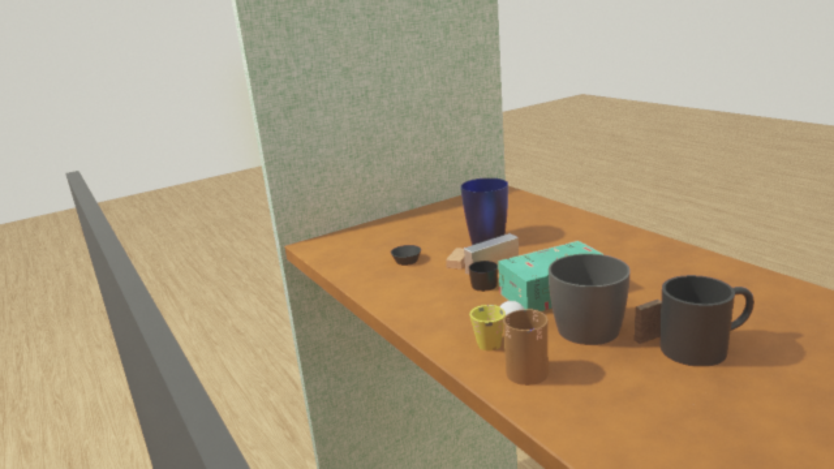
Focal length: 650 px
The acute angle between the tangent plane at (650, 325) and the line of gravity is 0°.
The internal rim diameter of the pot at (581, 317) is 9.6 centimeters.
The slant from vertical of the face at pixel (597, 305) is 4°.
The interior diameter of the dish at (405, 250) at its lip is 5.0 centimeters.
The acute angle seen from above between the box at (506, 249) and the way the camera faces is 62°.
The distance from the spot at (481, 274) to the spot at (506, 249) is 10.1 centimeters.
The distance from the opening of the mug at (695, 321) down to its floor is 7.7 centimeters.
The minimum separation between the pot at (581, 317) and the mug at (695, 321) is 4.0 centimeters.
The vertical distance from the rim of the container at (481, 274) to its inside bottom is 2.6 centimeters.
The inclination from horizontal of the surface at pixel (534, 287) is 89°.
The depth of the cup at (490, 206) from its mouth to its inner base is 10.2 centimeters.
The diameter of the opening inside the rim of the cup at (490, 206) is 8.1 centimeters.
